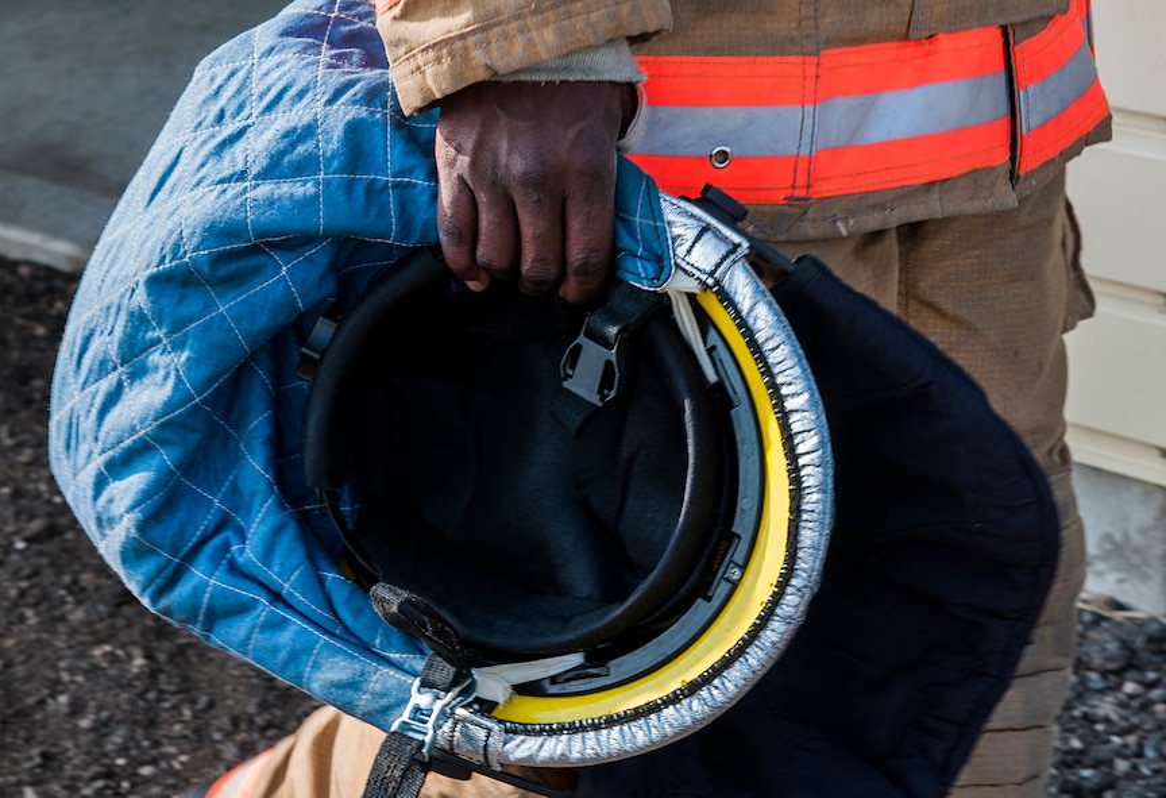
| 3D distance between the metal strap hardware at (429,712) and the silver reflective helmet trim at (806,544) (centimeters) | 22 |
| d(the spot at (231,251), the spot at (803,142)) (centimeters) | 32 |
| the spot at (482,191) distance from the spot at (77,473) (centimeters) | 28 |
| the metal strap hardware at (429,712) depth from viewpoint (centimeters) | 108 |
| the silver reflective helmet trim camera depth (centimeters) | 103 |
